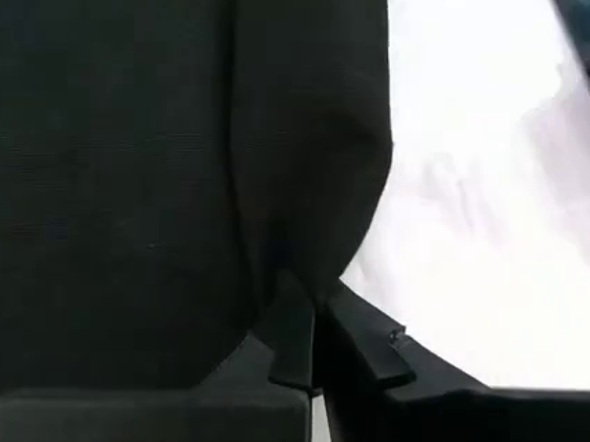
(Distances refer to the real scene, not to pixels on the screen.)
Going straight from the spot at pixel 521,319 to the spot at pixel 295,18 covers 10.4 centimeters.
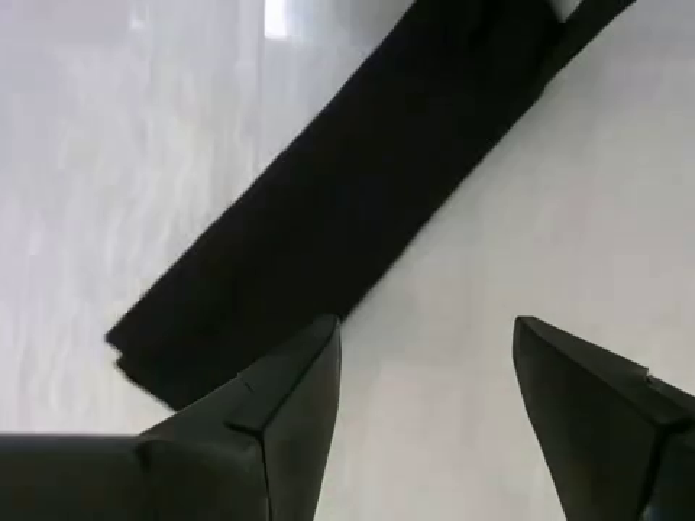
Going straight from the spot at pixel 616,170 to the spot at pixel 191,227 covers 19.3 centimeters.
